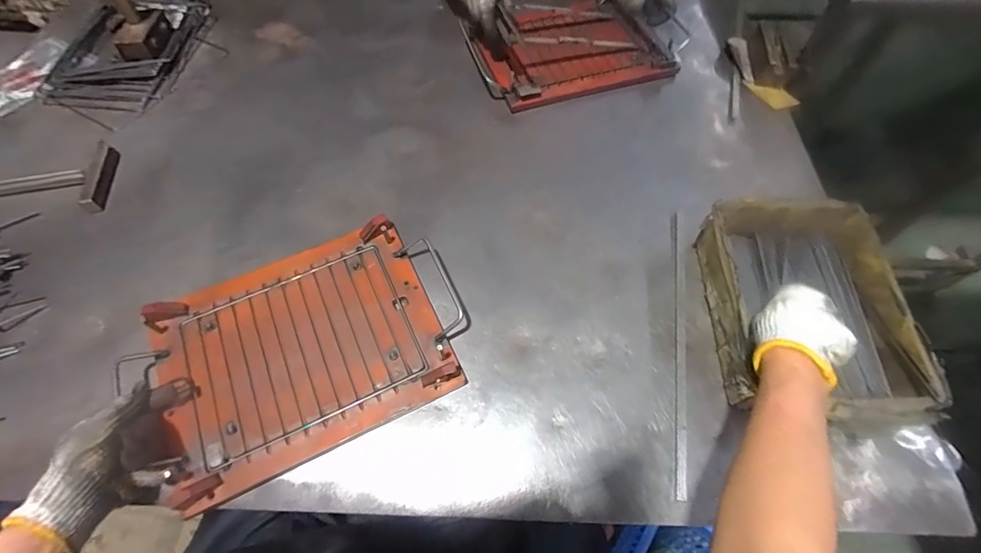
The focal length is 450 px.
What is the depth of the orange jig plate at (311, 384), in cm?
52.4
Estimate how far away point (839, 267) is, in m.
0.465
